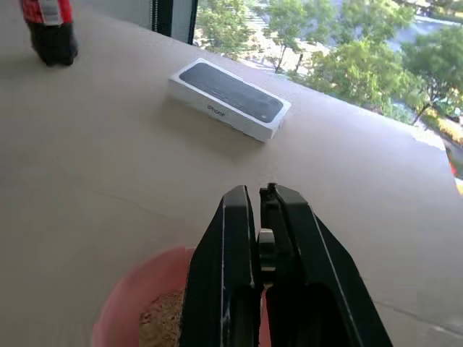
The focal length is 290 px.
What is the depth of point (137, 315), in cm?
22.4
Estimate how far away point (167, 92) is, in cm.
46.2
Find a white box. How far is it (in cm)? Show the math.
Position in the image: (211, 90)
Endpoints: (176, 72), (280, 124)
Span in pixels = √((280 - 176)² + (124 - 72)²) = 116 px
Real span ≈ 18.4 cm
Depth = focal length × real span / span in pixels = 290 × 18.4 / 116 = 46.0 cm
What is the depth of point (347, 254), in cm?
6.6
